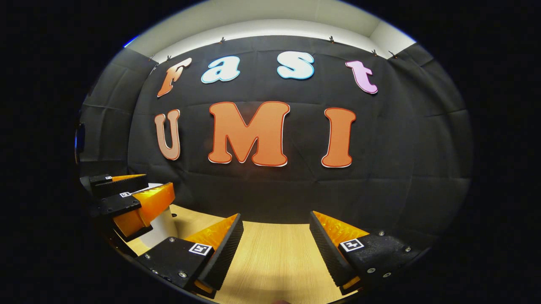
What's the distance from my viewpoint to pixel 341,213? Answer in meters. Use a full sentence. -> Looking through the camera, pixel 341,213 is about 0.56m away.
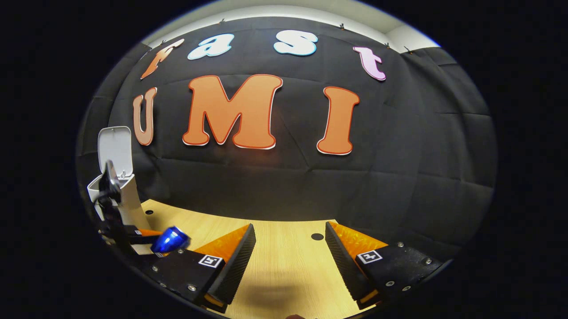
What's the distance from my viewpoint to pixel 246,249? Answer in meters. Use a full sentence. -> Looking through the camera, pixel 246,249 is about 0.10m away.
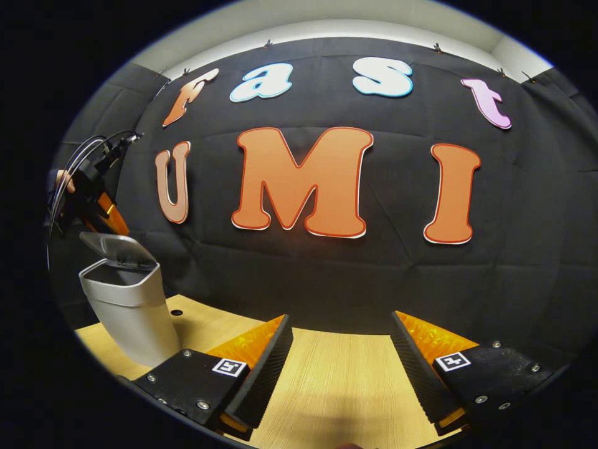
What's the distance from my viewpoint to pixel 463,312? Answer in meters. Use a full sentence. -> Looking through the camera, pixel 463,312 is about 0.39m away.
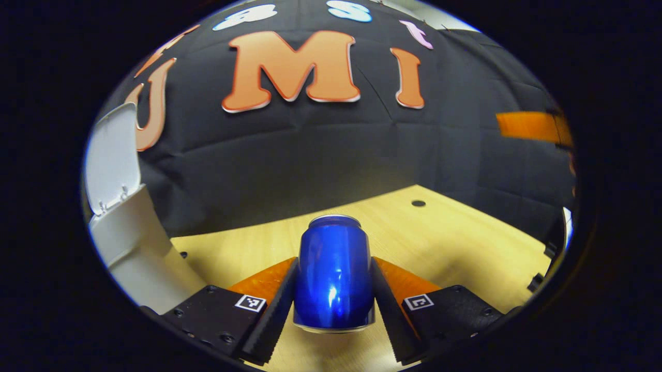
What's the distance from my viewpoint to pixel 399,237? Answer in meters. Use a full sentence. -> Looking through the camera, pixel 399,237 is about 0.32m away.
